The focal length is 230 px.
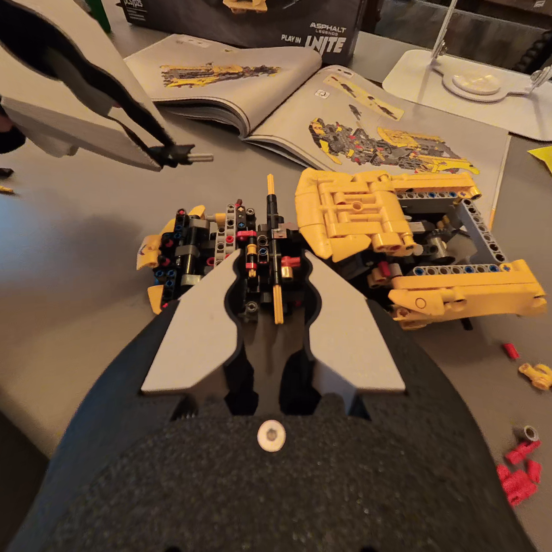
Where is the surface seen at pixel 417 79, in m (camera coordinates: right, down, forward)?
(0.206, -0.286, 0.337)

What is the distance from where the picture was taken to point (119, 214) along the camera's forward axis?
213 mm

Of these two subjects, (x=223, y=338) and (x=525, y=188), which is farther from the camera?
(x=525, y=188)

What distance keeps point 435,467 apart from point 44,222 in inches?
11.78

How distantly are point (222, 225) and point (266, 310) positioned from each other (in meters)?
0.074

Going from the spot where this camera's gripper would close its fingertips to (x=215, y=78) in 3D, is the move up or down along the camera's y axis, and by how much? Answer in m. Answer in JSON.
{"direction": "up", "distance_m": 0.246}

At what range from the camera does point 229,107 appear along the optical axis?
240 millimetres

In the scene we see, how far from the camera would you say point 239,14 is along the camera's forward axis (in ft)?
1.113

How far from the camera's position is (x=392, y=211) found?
134 millimetres

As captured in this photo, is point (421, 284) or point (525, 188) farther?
point (525, 188)

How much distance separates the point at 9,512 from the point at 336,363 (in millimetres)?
168

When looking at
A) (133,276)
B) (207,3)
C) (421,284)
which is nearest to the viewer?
(421,284)

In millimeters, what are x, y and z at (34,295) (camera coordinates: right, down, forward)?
(-182, 14, 175)

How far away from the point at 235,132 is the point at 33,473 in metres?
0.322

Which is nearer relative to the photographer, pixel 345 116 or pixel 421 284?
pixel 421 284

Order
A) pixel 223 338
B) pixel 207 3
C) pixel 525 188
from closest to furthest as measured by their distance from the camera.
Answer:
pixel 223 338, pixel 525 188, pixel 207 3

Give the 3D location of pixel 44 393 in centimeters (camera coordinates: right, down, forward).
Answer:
(-14.5, 7.4, 14.5)

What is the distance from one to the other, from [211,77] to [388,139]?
9.66 inches

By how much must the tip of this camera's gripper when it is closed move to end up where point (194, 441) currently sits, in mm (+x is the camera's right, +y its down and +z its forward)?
(-16, 50, -104)

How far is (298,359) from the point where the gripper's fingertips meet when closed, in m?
0.075

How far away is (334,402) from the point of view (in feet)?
0.192

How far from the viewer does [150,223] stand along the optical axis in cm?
20.9

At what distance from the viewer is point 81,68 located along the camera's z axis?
122mm

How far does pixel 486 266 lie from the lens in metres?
0.147

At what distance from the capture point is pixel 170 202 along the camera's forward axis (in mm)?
221

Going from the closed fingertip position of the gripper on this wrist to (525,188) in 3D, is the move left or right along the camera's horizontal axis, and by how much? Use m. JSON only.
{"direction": "right", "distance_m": 0.262}

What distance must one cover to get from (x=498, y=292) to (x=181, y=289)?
19.4cm
